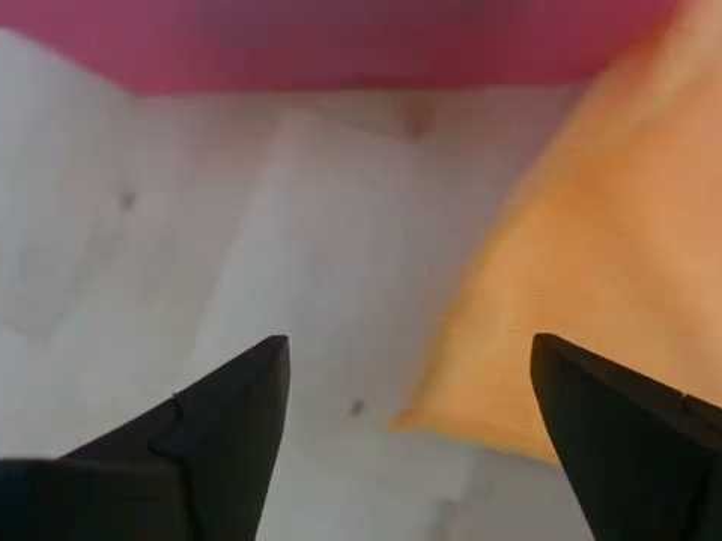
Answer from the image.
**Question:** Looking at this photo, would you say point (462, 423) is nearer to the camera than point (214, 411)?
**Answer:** no

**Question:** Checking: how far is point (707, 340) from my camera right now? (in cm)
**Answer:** 14.2

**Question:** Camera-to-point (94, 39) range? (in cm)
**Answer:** 12.7

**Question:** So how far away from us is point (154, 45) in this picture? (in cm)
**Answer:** 13.0

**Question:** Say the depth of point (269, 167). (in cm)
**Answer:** 16.1

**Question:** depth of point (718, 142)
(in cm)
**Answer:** 14.6

